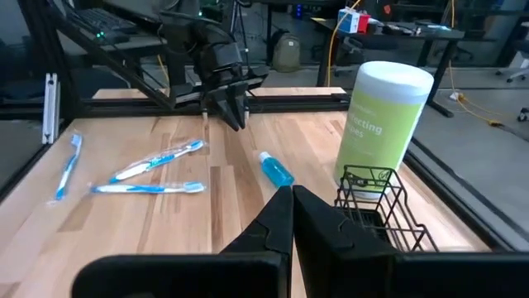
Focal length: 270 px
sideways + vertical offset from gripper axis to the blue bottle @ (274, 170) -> 0.2 cm to the left, then 15.4 cm down
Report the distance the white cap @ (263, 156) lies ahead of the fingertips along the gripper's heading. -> approximately 39.5 cm
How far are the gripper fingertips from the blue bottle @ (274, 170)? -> approximately 38.5 cm
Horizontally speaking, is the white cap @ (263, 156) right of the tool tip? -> nope
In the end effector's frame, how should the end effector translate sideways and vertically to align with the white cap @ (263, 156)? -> 2.5 cm to the left, then 14.4 cm down
